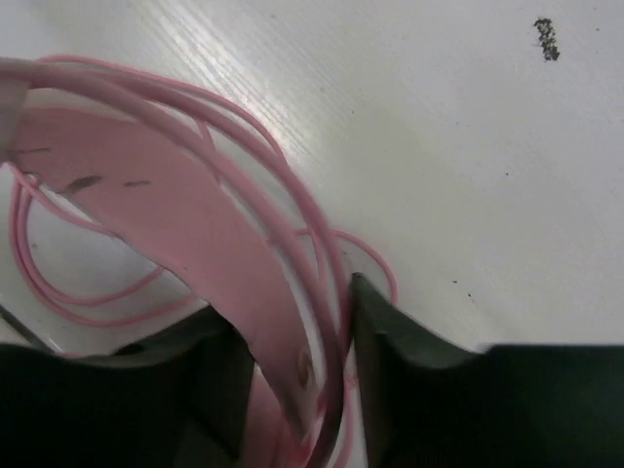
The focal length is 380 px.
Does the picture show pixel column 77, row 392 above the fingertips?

No.

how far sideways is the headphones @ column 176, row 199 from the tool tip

3.2 cm to the left.

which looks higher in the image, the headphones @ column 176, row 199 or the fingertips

The headphones @ column 176, row 199.

